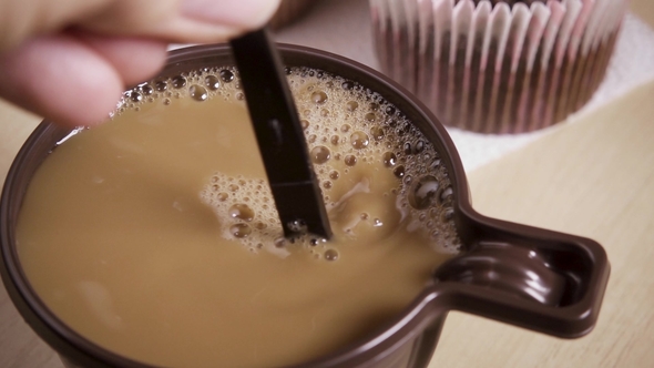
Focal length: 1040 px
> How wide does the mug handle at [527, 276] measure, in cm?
1.5cm
